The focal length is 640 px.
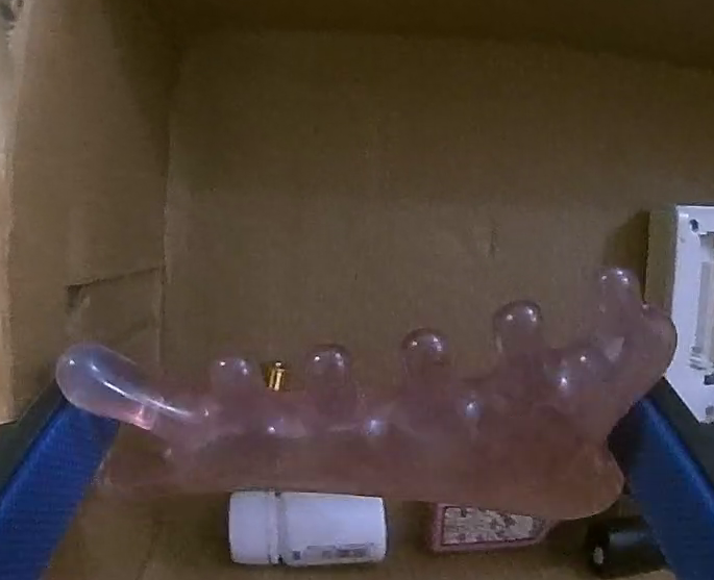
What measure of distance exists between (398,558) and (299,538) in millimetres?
38

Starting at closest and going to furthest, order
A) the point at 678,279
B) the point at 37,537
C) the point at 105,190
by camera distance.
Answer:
the point at 37,537, the point at 105,190, the point at 678,279

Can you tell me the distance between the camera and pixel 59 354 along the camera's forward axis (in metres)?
0.119

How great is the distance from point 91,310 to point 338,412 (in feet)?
0.229

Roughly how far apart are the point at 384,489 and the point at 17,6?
0.609ft

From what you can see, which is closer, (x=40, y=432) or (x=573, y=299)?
(x=40, y=432)

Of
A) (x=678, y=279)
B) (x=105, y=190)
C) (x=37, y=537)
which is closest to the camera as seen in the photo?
(x=37, y=537)

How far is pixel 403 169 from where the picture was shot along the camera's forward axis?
0.205m

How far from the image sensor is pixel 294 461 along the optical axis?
3.95 inches

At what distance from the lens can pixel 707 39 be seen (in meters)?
0.175

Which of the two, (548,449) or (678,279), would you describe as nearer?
(548,449)

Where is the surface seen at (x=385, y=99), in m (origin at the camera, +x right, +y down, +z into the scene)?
(0.009, -0.061, 0.201)

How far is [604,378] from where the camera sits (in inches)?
3.73

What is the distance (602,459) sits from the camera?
0.102 meters

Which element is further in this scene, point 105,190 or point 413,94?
point 413,94

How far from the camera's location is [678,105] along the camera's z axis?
0.208 m

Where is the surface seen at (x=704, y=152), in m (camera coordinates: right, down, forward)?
(0.129, -0.047, 0.210)

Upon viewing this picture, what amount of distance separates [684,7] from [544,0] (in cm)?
4.1

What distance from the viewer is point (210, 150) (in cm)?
20.0

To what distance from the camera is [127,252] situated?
6.40 inches

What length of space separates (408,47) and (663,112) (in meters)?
0.097

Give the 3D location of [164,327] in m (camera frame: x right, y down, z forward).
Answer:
(-0.062, 0.013, 0.203)

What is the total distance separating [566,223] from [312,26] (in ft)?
0.353
